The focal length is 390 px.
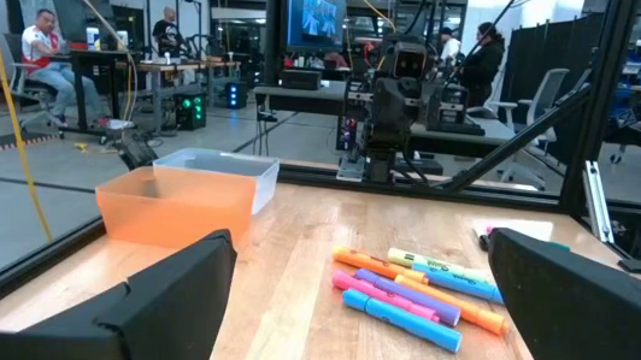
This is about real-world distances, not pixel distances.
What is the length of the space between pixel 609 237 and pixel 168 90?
189.21 inches

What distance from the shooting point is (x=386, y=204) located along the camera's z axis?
71.4 centimetres

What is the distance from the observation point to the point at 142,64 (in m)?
4.25

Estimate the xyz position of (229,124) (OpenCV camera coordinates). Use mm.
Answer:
(-1197, -730, 5128)

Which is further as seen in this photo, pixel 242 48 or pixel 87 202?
pixel 242 48

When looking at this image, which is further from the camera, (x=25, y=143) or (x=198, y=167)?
(x=25, y=143)

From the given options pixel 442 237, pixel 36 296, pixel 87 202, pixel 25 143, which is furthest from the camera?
pixel 25 143

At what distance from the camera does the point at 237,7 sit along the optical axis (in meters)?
5.14

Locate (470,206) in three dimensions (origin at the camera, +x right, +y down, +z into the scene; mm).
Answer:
(281, 50, 730)

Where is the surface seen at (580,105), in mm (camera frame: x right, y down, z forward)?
(454, -131, 672)

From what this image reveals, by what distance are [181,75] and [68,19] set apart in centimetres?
146.9

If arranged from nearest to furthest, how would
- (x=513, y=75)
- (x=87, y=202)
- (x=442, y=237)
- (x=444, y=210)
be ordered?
(x=442, y=237) → (x=444, y=210) → (x=87, y=202) → (x=513, y=75)

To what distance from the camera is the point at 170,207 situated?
48.3 cm

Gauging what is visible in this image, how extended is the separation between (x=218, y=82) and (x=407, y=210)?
17.073ft

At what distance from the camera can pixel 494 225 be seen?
64.8cm

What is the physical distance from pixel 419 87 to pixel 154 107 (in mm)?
4443

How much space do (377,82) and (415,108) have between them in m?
0.07

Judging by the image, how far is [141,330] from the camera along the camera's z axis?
64 mm

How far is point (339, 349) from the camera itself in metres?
0.35

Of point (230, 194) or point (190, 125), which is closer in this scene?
point (230, 194)

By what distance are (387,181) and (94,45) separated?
4298mm

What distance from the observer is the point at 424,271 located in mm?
463

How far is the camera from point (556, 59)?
12.062ft
